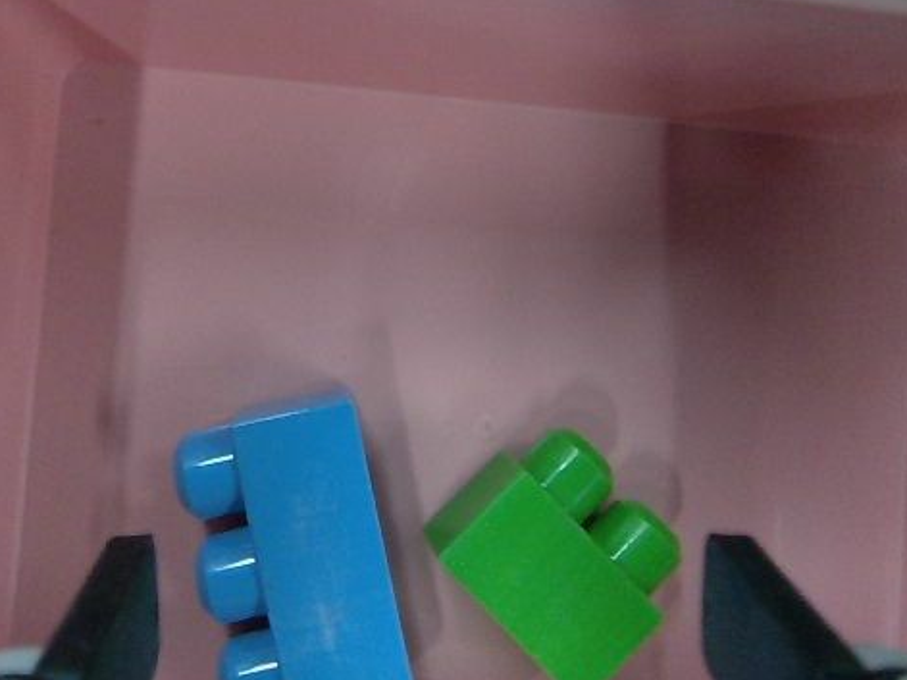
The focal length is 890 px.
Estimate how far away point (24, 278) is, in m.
0.28
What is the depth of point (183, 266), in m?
0.30
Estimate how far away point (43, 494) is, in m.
0.29
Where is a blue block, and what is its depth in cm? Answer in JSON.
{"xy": [305, 565], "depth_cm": 26.2}
